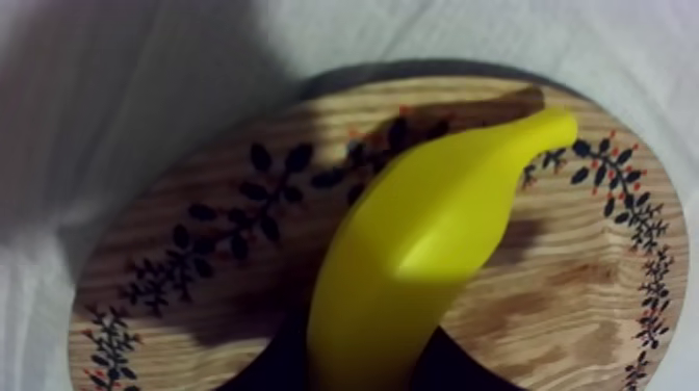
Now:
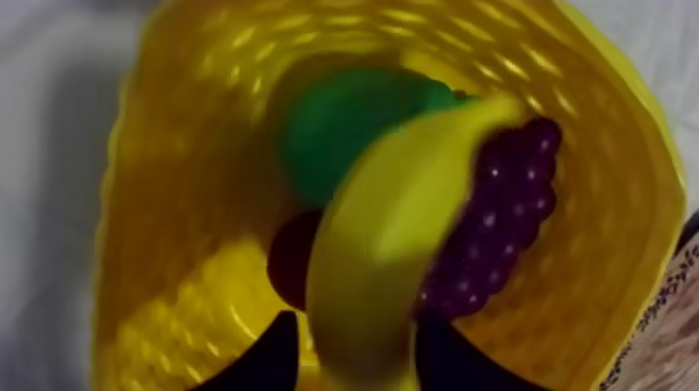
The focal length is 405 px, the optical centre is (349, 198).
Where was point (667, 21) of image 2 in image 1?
out of view
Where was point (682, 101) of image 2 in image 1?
out of view
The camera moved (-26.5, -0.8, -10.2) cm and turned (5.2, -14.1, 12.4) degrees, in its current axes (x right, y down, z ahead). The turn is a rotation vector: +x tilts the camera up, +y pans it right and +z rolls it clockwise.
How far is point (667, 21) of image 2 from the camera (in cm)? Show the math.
Match in image 1: out of view, so can't triangulate
Depth by eye: about 18.8 cm
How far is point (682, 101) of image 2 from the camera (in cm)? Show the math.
Match in image 1: out of view, so can't triangulate
Depth by eye: about 20.2 cm
